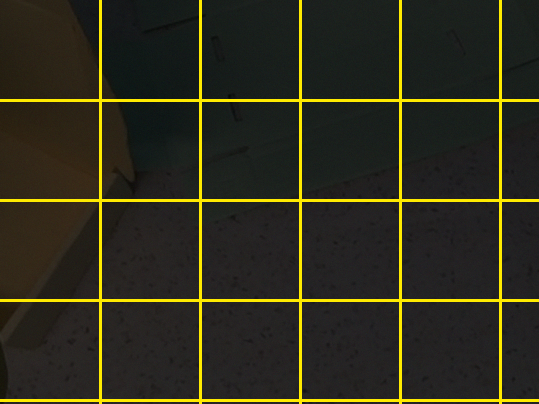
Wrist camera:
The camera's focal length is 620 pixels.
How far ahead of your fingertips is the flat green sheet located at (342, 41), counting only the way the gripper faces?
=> 12.2 inches
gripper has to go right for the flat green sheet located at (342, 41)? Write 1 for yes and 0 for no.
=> 1
